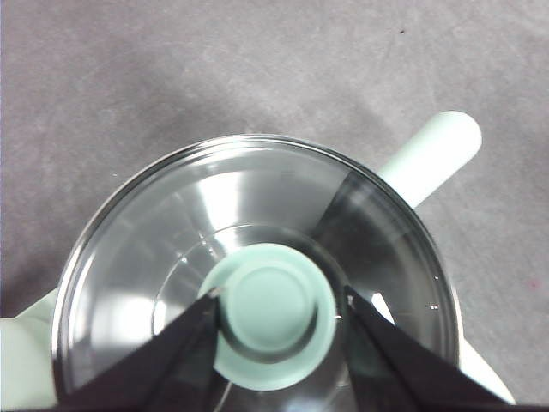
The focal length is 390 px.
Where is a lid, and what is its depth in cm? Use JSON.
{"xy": [220, 196], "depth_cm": 19.0}
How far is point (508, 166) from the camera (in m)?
0.347
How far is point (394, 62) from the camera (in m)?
0.374
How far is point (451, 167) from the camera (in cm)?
21.7
